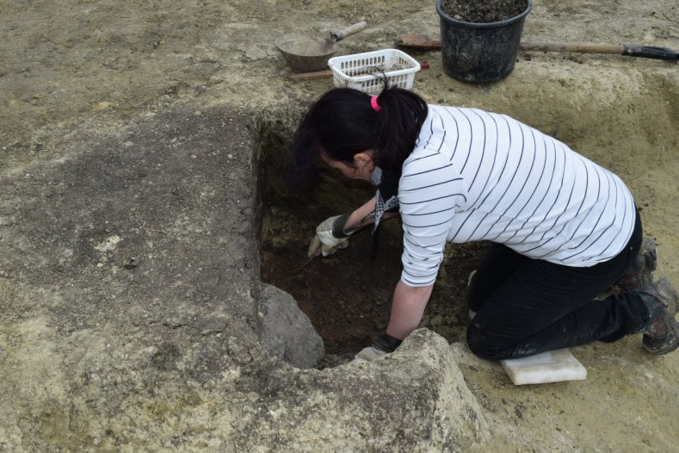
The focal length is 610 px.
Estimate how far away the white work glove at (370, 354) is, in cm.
236.1
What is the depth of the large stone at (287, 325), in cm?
246.1
